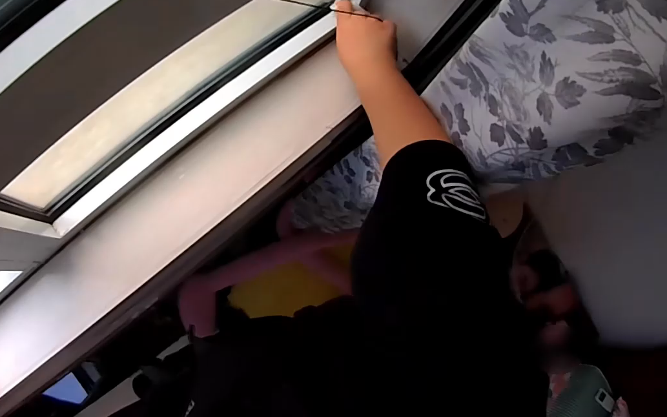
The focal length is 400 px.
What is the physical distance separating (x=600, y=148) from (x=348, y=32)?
355 millimetres

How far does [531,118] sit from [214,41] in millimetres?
464

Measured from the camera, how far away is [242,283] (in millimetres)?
1344

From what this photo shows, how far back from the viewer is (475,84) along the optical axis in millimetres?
346

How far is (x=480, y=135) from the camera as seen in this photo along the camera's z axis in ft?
1.196

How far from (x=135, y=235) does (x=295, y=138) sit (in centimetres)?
25.4

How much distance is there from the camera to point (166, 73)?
51.4 cm

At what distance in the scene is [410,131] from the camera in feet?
1.358

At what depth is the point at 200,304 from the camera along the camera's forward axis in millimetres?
1236

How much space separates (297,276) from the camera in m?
1.376

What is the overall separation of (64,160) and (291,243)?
0.976 metres

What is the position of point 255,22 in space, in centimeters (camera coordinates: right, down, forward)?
(-11.1, -29.4, 56.7)

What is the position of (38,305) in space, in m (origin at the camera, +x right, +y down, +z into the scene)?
(-0.388, 0.141, 0.414)

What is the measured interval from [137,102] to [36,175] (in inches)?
7.29

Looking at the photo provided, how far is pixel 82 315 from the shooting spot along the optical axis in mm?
428

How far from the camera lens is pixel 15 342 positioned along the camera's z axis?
39.3cm

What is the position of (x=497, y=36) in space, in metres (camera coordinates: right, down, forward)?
(0.139, -0.130, 0.276)
